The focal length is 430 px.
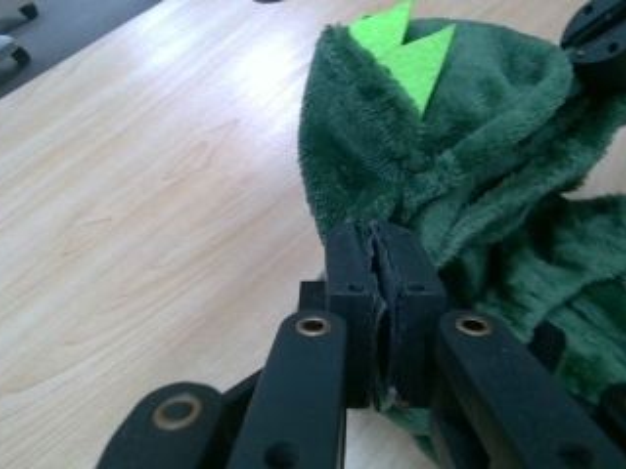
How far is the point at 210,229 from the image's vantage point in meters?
0.233

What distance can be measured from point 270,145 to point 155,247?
9.1 centimetres

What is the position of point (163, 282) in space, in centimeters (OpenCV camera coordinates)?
(-7.7, 2.5, 21.9)

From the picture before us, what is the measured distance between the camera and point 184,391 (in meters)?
0.061

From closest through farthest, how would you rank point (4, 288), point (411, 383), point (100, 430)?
point (411, 383), point (100, 430), point (4, 288)

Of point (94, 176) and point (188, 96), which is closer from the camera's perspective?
point (94, 176)

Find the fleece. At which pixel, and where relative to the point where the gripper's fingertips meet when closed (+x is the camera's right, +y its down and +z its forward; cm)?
[456, 147], offset (2.9, -3.2, 0.6)

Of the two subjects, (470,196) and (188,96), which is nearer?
(470,196)

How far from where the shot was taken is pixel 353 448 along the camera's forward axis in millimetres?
162

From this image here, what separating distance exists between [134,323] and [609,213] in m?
0.218

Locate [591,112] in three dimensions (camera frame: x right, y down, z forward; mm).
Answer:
(96, -42, 143)

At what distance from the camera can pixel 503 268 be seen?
164 millimetres

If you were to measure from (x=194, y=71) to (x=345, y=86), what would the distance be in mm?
242

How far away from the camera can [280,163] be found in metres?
0.252

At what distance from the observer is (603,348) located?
143 mm

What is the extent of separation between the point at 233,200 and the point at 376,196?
0.146 metres

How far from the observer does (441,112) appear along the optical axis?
4.52 inches

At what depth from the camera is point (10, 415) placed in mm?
192
